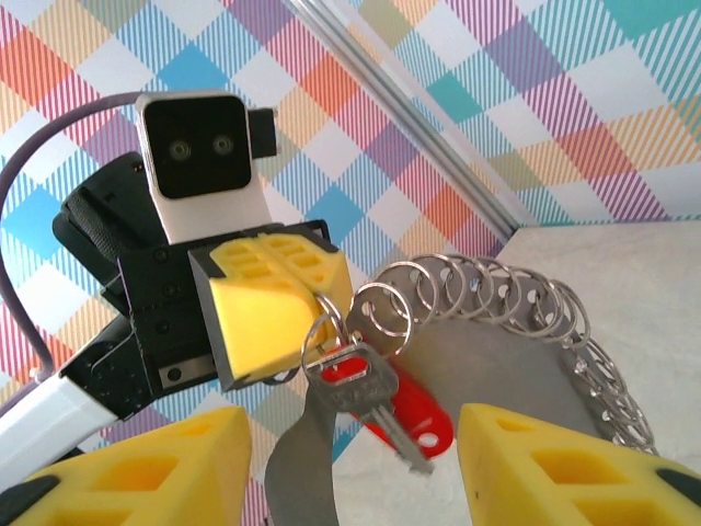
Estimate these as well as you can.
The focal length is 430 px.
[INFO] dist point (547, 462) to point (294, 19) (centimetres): 88.1
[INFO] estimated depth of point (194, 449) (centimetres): 7.1
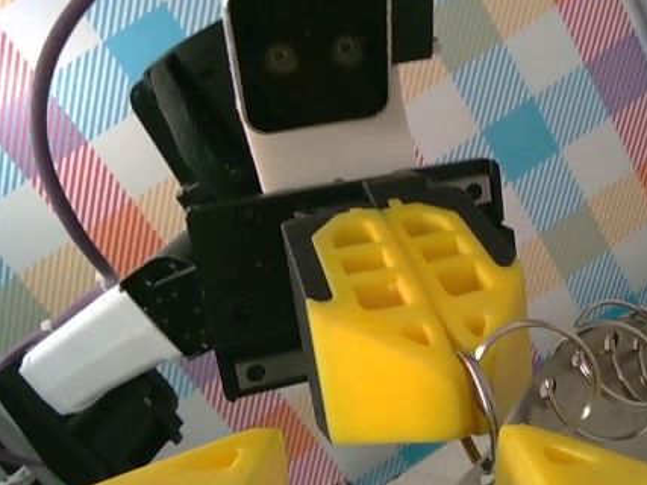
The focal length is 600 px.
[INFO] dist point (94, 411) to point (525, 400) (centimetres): 40.9
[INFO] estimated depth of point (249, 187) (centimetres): 24.7
